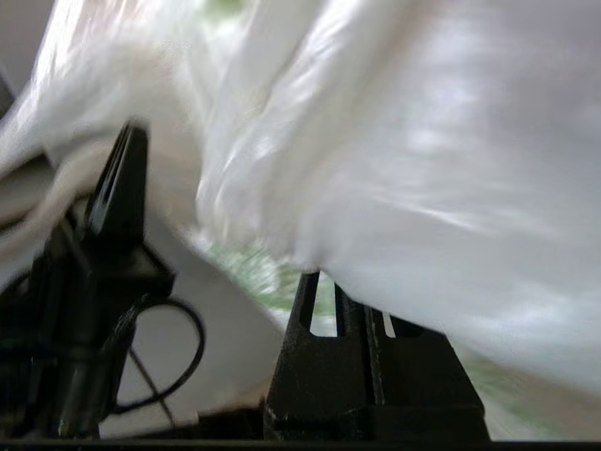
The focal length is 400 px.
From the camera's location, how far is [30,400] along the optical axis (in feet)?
0.868

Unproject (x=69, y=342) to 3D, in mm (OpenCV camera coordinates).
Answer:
(-146, 74, 263)

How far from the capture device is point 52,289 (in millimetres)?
256

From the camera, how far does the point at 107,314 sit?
0.255m

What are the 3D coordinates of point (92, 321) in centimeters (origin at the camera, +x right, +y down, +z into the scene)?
(-12.8, 5.9, 25.7)

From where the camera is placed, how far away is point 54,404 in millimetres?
273

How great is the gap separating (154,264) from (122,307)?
0.032 m

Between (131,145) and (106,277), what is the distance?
0.079 metres

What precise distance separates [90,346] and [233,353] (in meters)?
0.783

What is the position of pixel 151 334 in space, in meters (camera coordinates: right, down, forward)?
(-0.315, 0.230, 0.876)

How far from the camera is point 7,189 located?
92.6cm

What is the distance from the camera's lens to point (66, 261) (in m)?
0.254

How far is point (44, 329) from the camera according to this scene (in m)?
0.261

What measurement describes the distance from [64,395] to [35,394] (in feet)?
0.053

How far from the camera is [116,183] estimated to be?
24.5 cm

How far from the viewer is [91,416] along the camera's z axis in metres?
0.282
